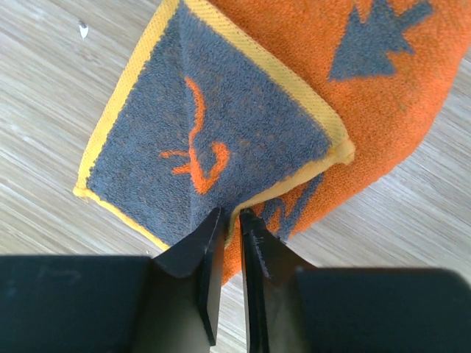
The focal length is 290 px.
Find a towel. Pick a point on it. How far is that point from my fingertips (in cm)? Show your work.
Where the fingertips would meet: at (231, 211), depth ≈ 14.9 cm
Towel: at (216, 119), depth ≈ 13.3 cm
Ahead = object depth - fingertip depth = 13.3 - 14.9 = -1.6 cm
Right of the fingertips ≈ -0.6 cm
Down from the fingertips ≈ -4.4 cm
Straight-line distance = √(ahead² + right² + down²) = √((-1.6)² + (-0.6)² + (-4.4)²) = 4.7 cm
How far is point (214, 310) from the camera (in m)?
0.084
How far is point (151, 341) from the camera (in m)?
0.036
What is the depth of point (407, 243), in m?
0.145
